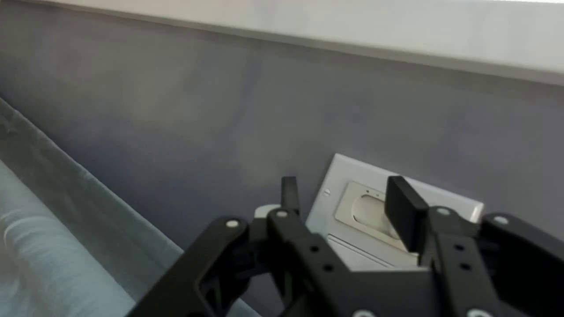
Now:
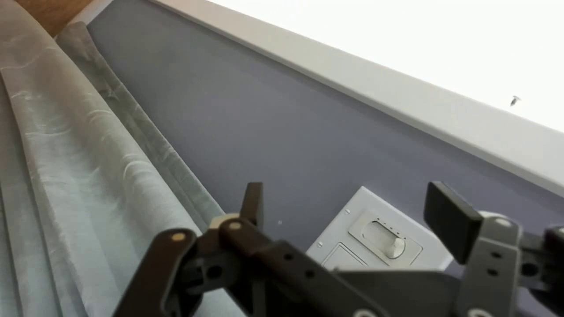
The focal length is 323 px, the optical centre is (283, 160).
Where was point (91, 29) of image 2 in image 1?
out of view
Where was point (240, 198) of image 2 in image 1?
[193, 212]
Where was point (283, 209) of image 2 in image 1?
[248, 210]
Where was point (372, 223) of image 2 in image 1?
[362, 198]
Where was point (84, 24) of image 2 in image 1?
out of view
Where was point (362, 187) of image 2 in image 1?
[337, 155]
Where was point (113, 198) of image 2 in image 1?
[6, 279]
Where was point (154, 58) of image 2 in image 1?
[49, 67]
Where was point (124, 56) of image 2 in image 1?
[16, 75]
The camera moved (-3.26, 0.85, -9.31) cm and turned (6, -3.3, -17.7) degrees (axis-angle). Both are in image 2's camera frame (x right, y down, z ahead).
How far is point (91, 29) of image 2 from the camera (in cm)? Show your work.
In image 1: out of view, so can't triangulate
Estimated depth ≈ 86.7 cm
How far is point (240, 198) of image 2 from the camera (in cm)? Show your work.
In image 1: (193, 212)
Lens distortion: small
With the camera's turn undone = (193, 212) rotated by (-6, 3.3, 17.7) degrees = (194, 218)
Parallax in x = 194 - 240 = -46 px
Pixels from centre = 194 - 283 = -89 px
Depth = (focal length × move right - pixels from centre × move ahead) / parallax = (323 × (-3.26) - (-89) × (-9.31)) / (-46) = (-1052.98 - 828.59) / (-46) = -1881.57 / (-46) = 40.9 cm
